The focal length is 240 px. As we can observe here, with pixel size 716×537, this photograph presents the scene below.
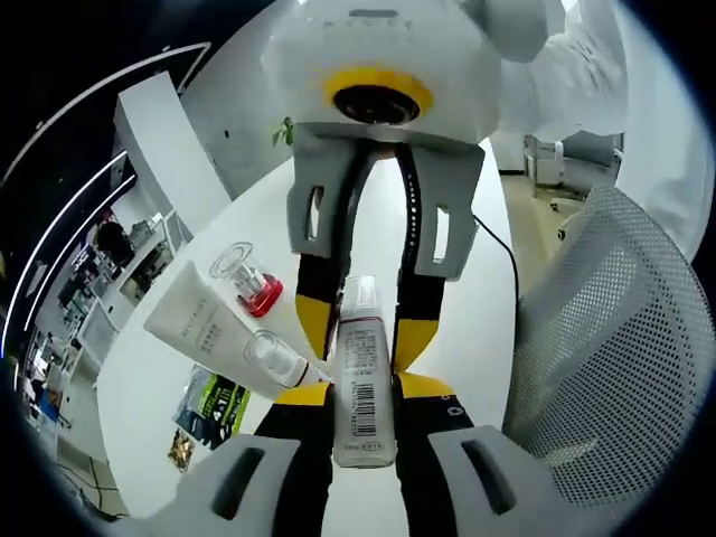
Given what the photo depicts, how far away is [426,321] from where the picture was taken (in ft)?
0.375

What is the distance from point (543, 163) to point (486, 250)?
5.802ft

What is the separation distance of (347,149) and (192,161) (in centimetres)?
304.9

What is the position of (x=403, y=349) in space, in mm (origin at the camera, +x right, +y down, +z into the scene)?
(22, 44, 121)

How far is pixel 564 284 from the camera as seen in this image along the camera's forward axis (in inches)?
6.22

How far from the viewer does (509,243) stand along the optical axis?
0.297 metres

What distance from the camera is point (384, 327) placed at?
0.134 m

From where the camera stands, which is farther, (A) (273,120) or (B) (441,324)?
(A) (273,120)

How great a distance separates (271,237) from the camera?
0.558 metres

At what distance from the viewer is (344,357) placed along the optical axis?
11.8 cm

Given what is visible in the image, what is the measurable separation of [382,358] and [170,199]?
2.912 metres

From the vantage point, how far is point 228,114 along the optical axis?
227.6 cm

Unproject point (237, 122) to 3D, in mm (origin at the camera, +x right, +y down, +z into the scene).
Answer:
(-1627, -1903, 2341)

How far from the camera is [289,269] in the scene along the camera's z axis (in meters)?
0.430

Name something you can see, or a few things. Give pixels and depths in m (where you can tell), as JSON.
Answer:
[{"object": "black cable", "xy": [509, 252]}, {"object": "tabletop", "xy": [492, 302], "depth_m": 0.247}]

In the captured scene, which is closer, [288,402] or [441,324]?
[288,402]

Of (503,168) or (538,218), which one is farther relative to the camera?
(503,168)

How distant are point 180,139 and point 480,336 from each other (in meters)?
3.189
